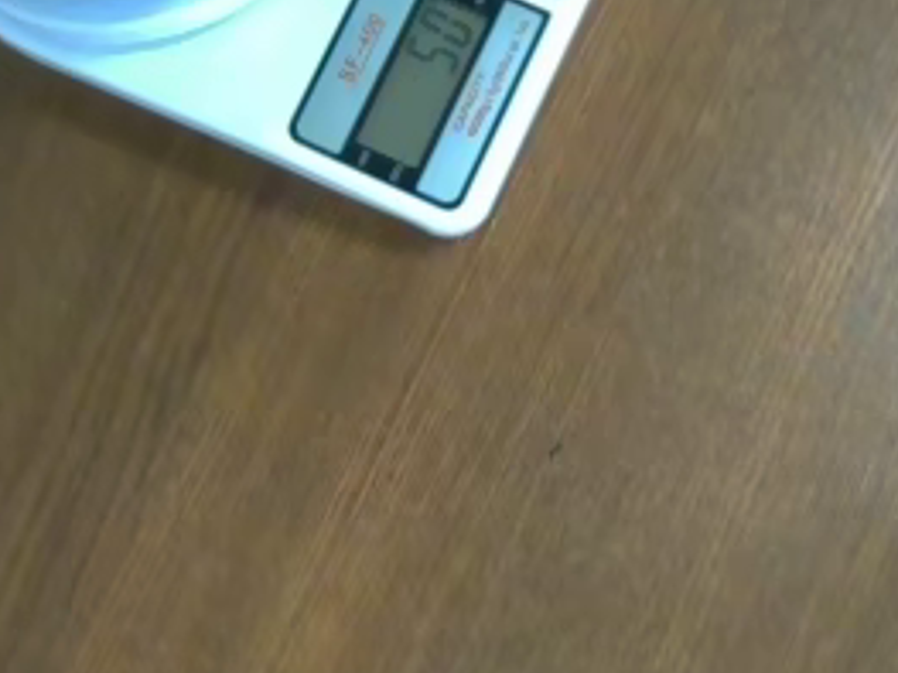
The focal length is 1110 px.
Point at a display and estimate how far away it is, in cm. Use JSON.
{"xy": [421, 83], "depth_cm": 33.0}
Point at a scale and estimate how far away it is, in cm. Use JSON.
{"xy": [353, 46], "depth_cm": 33.0}
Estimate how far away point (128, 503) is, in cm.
33.4
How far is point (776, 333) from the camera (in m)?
0.33
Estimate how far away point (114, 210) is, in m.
0.35
